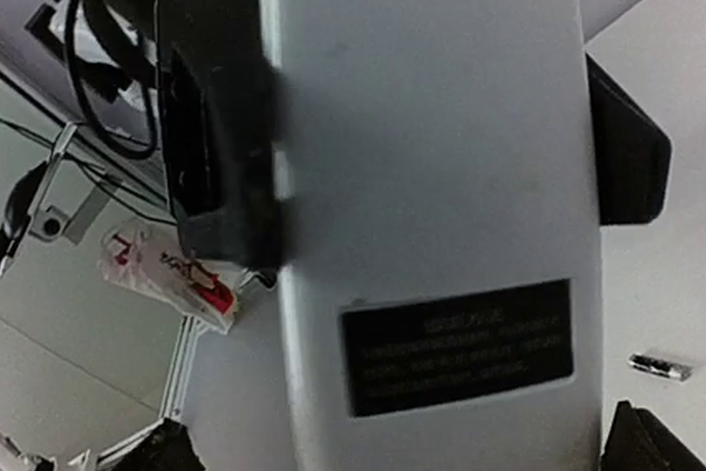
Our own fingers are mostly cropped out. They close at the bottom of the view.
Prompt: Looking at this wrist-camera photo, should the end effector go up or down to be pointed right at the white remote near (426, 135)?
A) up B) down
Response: A

